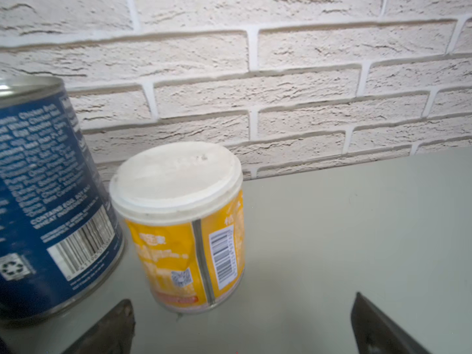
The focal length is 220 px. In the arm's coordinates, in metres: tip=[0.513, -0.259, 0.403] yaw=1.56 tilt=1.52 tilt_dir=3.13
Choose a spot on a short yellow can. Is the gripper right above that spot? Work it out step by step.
Short yellow can: at (183, 225)
Where the gripper would land: (244, 353)
Error right in the picture ≈ -0.023 m
Error up in the picture ≈ 0.018 m
Picture right, in the arm's axes = (cos(yaw), sin(yaw)) = (cos(1.56), sin(1.56)) = (0.011, 1.000)
Picture up, in the arm's axes = (-sin(yaw), cos(yaw)) = (-1.000, 0.011)
Move = error right · picture right + error up · picture up = -0.023 · (0.011, 1.000) + 0.018 · (-1.000, 0.011) = (-0.018, -0.023) m
Target = tip + move = (0.513, -0.259) + (-0.018, -0.023) = (0.495, -0.282) m
Distance to move = √((-0.018)² + (-0.023)²) = 0.029 m
Lined up (within 0.02 m)? 0.029 ≥ 0.02, so no
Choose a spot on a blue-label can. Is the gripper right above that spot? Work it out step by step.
Blue-label can: at (12, 198)
Where the gripper would land: (244, 353)
Error right in the picture ≈ -0.099 m
Error up in the picture ≈ 0.026 m
Picture right, in the arm's axes = (cos(yaw), sin(yaw)) = (cos(1.56), sin(1.56)) = (0.011, 1.000)
Picture up, in the arm's axes = (-sin(yaw), cos(yaw)) = (-1.000, 0.011)
Move = error right · picture right + error up · picture up = -0.099 · (0.011, 1.000) + 0.026 · (-1.000, 0.011) = (-0.027, -0.099) m
Target = tip + move = (0.513, -0.259) + (-0.027, -0.099) = (0.486, -0.358) m
Distance to move = √((-0.027)² + (-0.099)²) = 0.103 m
Lined up (within 0.02 m)? 0.103 ≥ 0.02, so no
